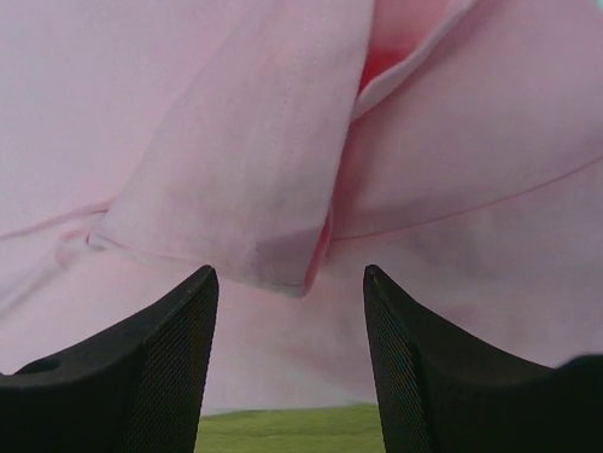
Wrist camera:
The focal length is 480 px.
Measured from the camera, the pink t-shirt at x=161, y=80 is eight inches away.
A string stretched from the spot at pixel x=1, y=71 to the pink t-shirt at x=161, y=80 would measure four inches.
The estimated depth of the spot at pixel x=261, y=307 from the camera is eight inches.
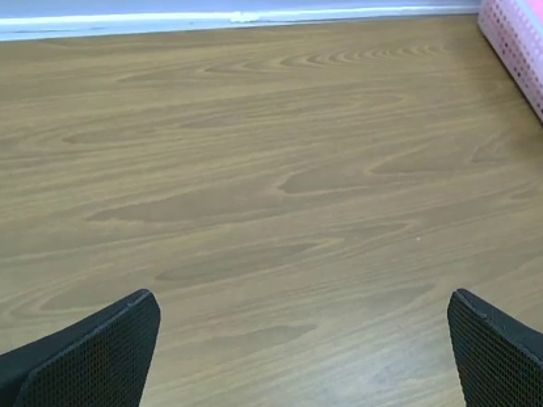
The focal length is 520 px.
Measured from the camera, the spot at pixel x=261, y=386 is seventeen inches away.
A string stretched from the spot at pixel x=476, y=139 to the spot at pixel x=261, y=386 would measure sixteen inches.
The estimated depth of the spot at pixel x=476, y=139 from the camera is twenty-five inches.
